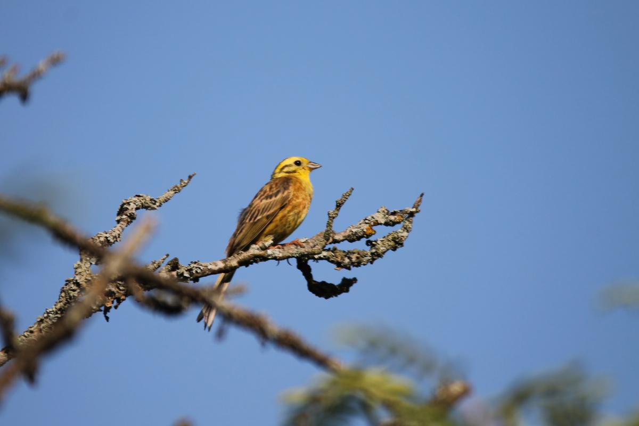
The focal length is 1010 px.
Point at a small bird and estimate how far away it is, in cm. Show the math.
Position in the image: (269, 216)
Edges: (197, 321), (307, 160)
Size in pixels = sqrt((307 - 197)^2 + (321 - 160)^2) = 195 px
Actual size: about 17.6 cm
Depth = focal length * actual size / size in pixels = 1010 * 17.6 / 195 = 91.2 cm
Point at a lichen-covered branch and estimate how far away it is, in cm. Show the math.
Position in the image: (316, 246)
Edges: (163, 271), (412, 225)
Size in pixels = sqrt((412 - 163)^2 + (271 - 225)^2) = 253 px
Actual size: about 18.8 cm
Depth = focal length * actual size / size in pixels = 1010 * 18.8 / 253 = 75.1 cm
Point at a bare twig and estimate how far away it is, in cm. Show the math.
Position in the image: (335, 215)
Edges: (324, 240), (351, 188)
Size in pixels = sqrt((351 - 324)^2 + (240 - 188)^2) = 59 px
Actual size: about 4.2 cm
Depth = focal length * actual size / size in pixels = 1010 * 4.2 / 59 = 71.9 cm
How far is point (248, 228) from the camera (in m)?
0.888
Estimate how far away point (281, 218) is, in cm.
90.5
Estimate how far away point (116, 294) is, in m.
0.653
